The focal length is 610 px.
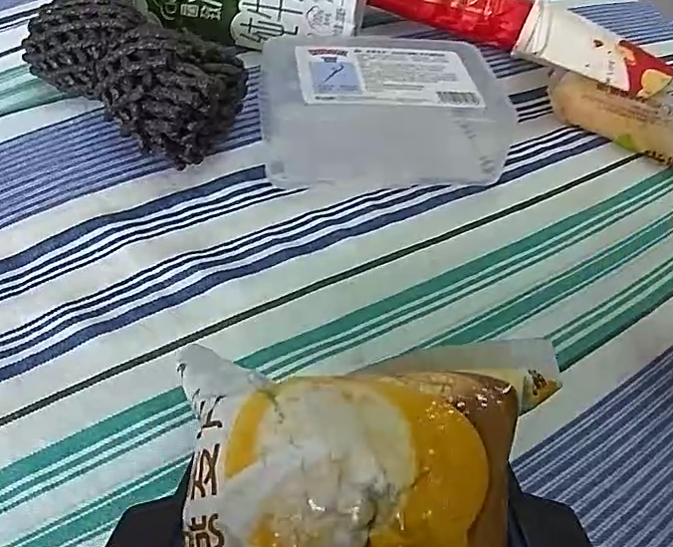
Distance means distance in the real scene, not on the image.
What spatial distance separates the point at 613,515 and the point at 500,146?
13.4 cm

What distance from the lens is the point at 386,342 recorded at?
7.11 inches

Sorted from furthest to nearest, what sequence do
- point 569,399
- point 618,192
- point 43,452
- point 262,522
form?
point 618,192 > point 569,399 > point 43,452 > point 262,522

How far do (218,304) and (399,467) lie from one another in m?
0.111

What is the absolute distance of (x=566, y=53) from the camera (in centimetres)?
24.1

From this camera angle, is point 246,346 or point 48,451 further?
point 246,346

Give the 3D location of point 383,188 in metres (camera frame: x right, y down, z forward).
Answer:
(0.017, -0.031, 0.224)

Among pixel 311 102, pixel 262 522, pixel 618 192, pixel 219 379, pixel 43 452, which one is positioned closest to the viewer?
pixel 262 522

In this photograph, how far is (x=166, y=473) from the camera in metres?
0.146

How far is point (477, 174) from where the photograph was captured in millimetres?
225

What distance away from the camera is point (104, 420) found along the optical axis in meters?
0.153

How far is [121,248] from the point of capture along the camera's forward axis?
0.628ft

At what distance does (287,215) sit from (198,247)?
0.033 m

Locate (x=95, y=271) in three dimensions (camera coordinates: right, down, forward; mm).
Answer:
(-78, -1, 186)

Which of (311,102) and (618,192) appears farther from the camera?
(618,192)

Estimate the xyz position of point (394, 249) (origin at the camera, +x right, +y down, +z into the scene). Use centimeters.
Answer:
(2.0, -0.8, 20.5)

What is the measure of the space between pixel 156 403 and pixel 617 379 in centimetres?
14.1

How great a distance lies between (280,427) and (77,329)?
0.108m

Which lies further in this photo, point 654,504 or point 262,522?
point 654,504

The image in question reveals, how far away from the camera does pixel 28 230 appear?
0.194m

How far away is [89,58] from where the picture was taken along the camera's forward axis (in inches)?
8.73

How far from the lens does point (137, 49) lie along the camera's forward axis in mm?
203

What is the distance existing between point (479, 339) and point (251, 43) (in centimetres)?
18.0
